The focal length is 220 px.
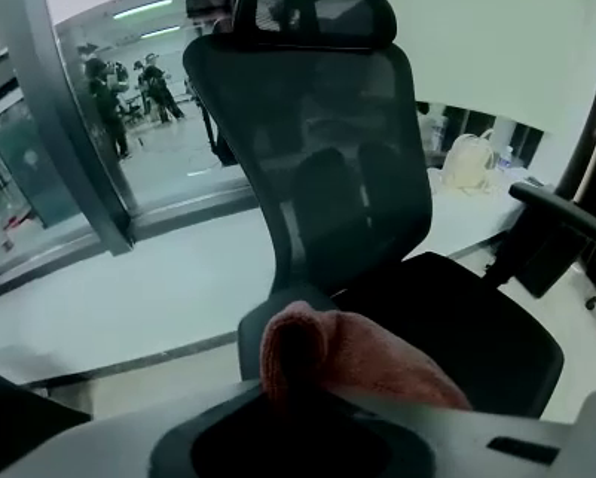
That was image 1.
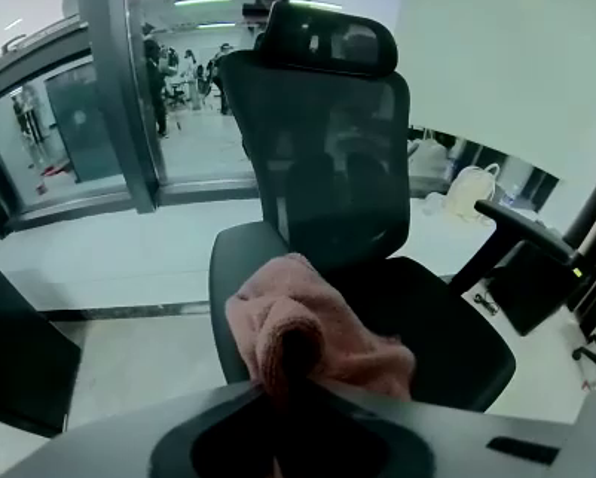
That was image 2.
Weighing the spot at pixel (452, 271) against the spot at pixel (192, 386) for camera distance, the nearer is the spot at pixel (192, 386).
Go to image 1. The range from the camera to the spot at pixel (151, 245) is sixty-eight centimetres.
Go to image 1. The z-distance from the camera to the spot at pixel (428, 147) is one hundred nineteen centimetres.
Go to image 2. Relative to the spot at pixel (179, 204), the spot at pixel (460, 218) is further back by seventeen centimetres.
